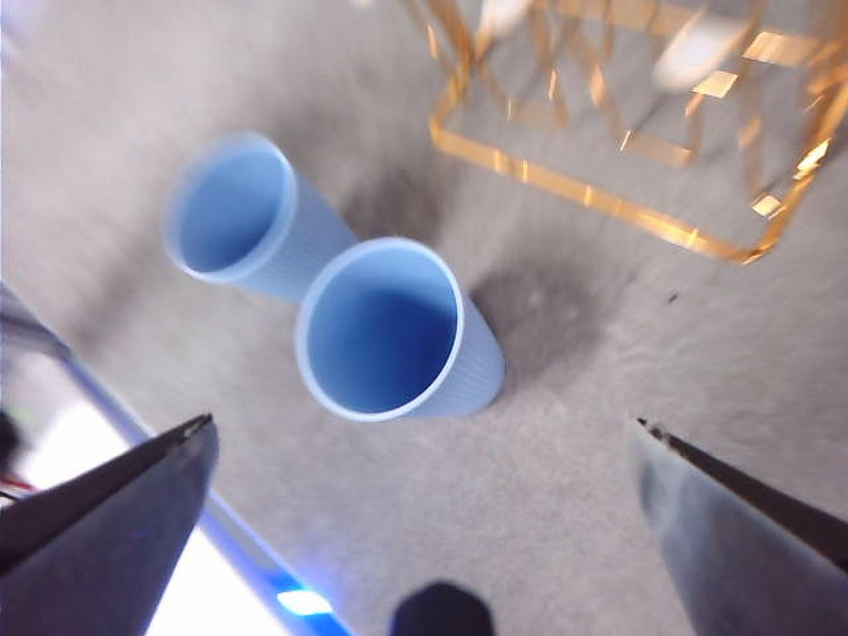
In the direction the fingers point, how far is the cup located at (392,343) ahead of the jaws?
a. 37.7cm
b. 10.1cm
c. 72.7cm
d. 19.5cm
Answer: d
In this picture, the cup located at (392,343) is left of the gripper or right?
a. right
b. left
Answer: b
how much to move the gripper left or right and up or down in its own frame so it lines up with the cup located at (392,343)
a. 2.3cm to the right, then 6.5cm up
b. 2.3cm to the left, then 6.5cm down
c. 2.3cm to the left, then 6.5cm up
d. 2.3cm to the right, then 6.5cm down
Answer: b
